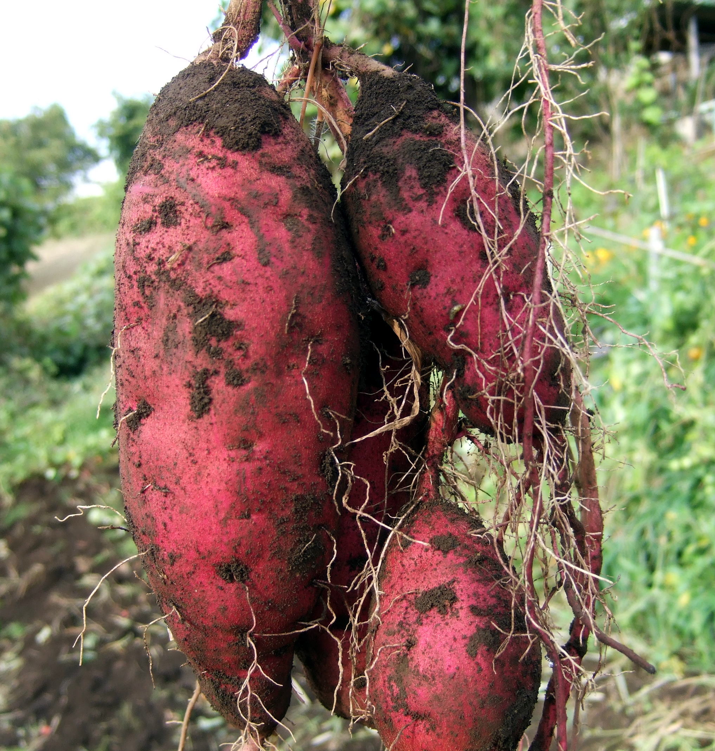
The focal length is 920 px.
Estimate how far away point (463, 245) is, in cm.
27.8
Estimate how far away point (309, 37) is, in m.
0.298
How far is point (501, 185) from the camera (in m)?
0.283
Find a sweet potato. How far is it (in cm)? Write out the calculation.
Pixel: (235, 377)
Edges: (224, 67), (256, 740)
Size in pixels = √((256 − 224)² + (740 − 67)²) = 674 px
Real size ≈ 20.5 cm
Depth = focal length × real size / size in pixels = 920 × 20.5 / 674 = 28.0 cm
